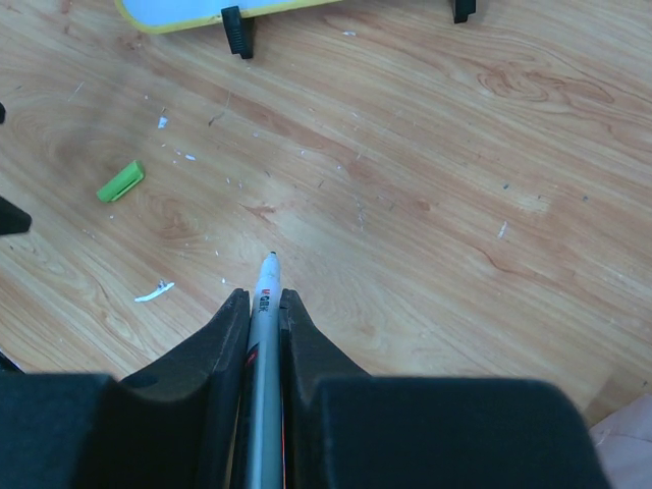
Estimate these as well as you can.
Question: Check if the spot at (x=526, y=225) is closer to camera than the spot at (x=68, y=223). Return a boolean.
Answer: True

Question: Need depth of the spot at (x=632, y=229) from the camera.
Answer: About 0.278 metres

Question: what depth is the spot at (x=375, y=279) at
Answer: About 0.293 metres

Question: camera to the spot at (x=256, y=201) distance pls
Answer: About 0.315 metres

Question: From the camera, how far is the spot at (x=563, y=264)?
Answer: About 0.280 metres

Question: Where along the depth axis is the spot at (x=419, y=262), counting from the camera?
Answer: About 0.292 metres

